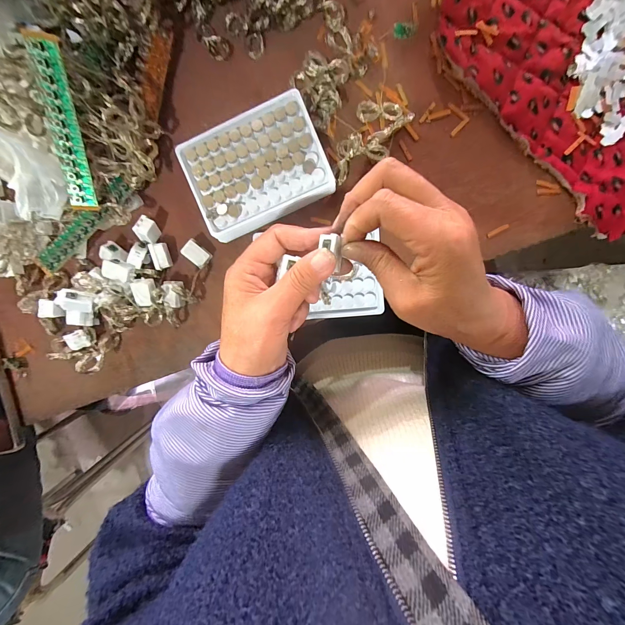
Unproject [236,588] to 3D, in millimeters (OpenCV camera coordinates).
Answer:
(-42, 153, 159)

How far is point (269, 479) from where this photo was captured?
210 millimetres

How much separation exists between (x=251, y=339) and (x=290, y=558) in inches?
5.38

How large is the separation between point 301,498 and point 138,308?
0.24 meters

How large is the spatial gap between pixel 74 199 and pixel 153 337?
15.2cm

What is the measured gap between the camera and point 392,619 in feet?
0.47

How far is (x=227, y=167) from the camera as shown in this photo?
0.28 meters

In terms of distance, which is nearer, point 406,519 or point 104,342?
point 406,519

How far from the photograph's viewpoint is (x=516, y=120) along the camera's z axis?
0.28m

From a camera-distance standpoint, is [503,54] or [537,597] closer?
[537,597]

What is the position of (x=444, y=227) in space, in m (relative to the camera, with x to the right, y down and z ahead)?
(0.075, -0.048, 0.164)

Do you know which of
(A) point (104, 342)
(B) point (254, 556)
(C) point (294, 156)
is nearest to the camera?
(B) point (254, 556)

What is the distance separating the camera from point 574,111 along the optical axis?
0.28m

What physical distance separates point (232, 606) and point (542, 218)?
39.8 centimetres

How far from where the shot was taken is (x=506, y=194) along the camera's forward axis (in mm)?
292

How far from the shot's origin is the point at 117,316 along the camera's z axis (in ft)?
0.99

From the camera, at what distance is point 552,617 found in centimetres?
13.2

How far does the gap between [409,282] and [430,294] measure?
1.5 centimetres

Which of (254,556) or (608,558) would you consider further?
(254,556)

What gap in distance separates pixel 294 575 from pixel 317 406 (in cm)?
15.0

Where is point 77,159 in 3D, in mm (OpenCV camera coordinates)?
(-213, -139, 259)

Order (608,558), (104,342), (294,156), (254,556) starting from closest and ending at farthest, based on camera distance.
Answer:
(608,558)
(254,556)
(294,156)
(104,342)

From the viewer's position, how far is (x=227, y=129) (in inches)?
10.68
